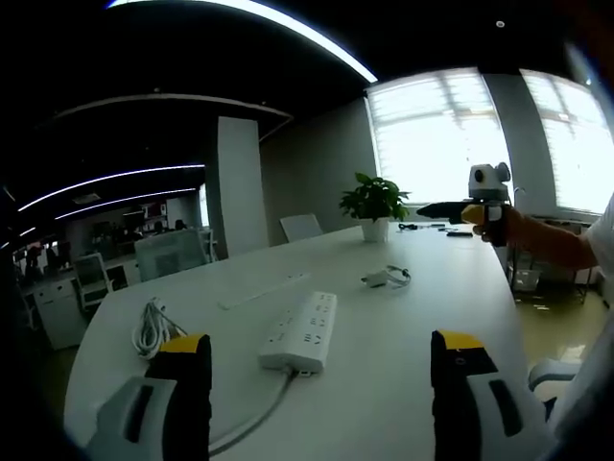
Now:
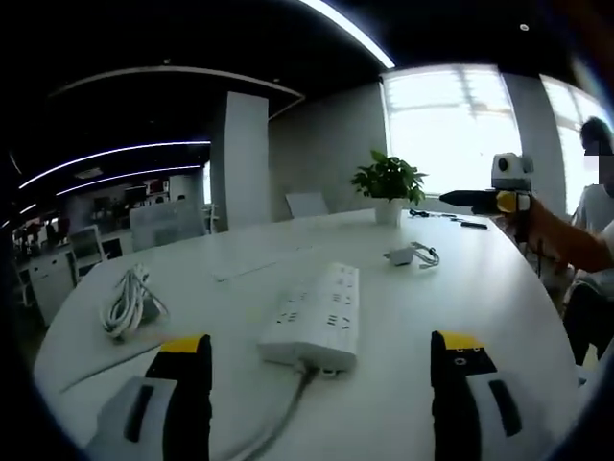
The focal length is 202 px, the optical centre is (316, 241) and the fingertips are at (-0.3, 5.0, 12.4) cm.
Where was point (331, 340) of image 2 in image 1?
[306, 352]
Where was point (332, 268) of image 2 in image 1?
[314, 296]
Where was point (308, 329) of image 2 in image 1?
[290, 345]
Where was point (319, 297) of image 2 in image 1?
[300, 321]
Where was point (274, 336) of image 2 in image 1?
[266, 350]
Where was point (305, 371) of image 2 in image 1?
[290, 372]
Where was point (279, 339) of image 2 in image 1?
[270, 352]
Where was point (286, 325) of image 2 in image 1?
[275, 342]
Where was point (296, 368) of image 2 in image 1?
[284, 370]
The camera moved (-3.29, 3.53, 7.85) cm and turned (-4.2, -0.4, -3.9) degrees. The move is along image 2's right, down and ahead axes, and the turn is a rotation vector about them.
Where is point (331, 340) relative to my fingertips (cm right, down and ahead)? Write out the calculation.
Same point in image 1: (306, 352)
Lens distortion: too large to triangulate
Depth ~ 15.5 cm
Right of the camera ~ 1.3 cm
Down from the camera ~ 8.3 cm
From the fingertips = (right, down, depth) - fingertips = (1.3, 8.3, 15.5) - (-0.3, 5.0, 12.4) = (1.6, 3.3, 3.1) cm
Would closing now pinch that exact spot? no
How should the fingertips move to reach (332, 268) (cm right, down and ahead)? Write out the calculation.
Same point in image 1: (314, 296)
Lens distortion: small
Corrected for the turn = (314, 296) rotated by (4.2, 0.4, 3.9) degrees = (312, 280)
Disparity in x = 312 - 332 = -20 px
Pixels from centre = 312 - 316 = -4 px
Depth = (focal length * move right - pixels from centre * move ahead) / disparity = (202 * (-3.29) - (-4) * 7.85) / (-20) = (-664.58 - (-31.4)) / (-20) = -633.18 / (-20) = 31.7 cm
Right of the camera = (x - centre x) * depth / focal length = (332 - 316) * 31.7 / 202 = 2.5 cm
Down from the camera = (y - centre y) * depth / focal length = (268 - 241) * 31.7 / 202 = 4.2 cm
From the fingertips = (right, down, depth) - fingertips = (2.5, 4.2, 31.7) - (-0.3, 5.0, 12.4) = (2.8, -0.8, 19.3) cm
Would closing now pinch that exact spot? no
